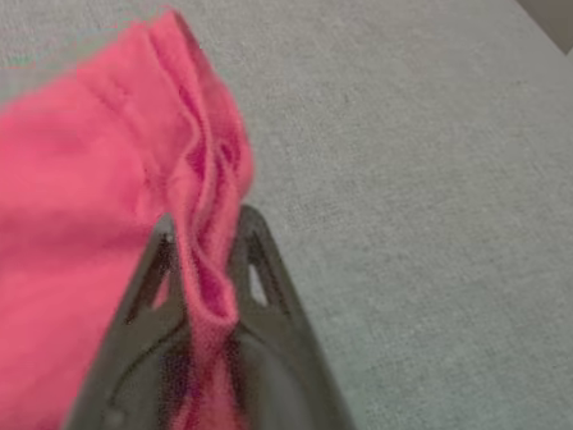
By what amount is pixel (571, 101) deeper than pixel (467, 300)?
0.069 m
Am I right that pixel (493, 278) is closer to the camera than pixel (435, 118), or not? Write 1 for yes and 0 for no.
1
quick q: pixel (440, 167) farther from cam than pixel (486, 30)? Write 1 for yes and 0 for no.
0
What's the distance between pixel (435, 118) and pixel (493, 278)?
0.072 m
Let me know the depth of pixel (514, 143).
0.275 m
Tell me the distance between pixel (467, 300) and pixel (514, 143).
0.081 m
